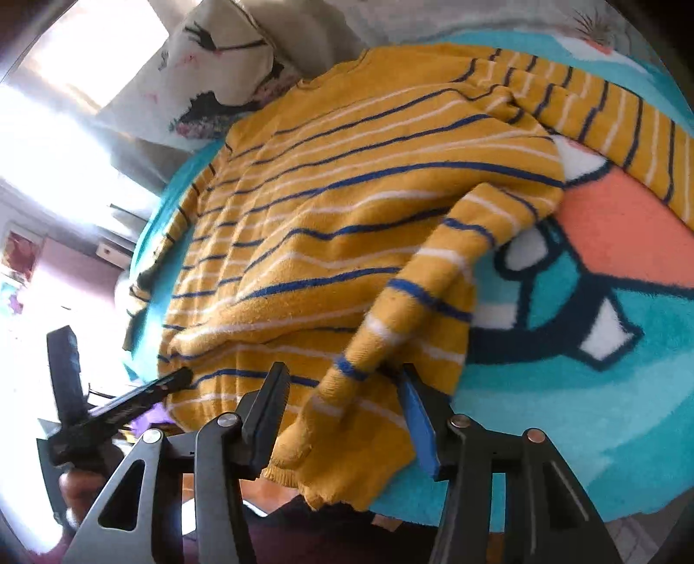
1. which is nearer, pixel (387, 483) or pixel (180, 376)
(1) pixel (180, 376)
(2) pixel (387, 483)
(2)
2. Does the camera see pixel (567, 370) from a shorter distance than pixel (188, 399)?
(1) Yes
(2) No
(1)
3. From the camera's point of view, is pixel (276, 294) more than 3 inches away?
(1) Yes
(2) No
(1)
